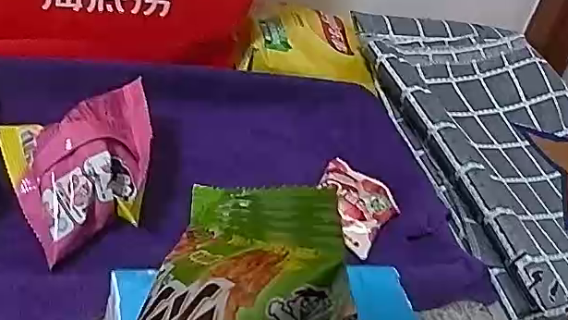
**Which is it in the photo: is the purple towel near (241, 139) to the left or to the right of the small strawberry-print packet near (360, 203)?**
left

**right or left: where does the small strawberry-print packet near (360, 203) have to go to get to the pink packet near (83, 184)?**
left

**is the pink packet near (83, 184) more than 4.3 cm across
Return a boolean.**
true

**In image coordinates, must the small strawberry-print packet near (360, 203) move up or down to reach the purple towel near (241, 139)?**
up

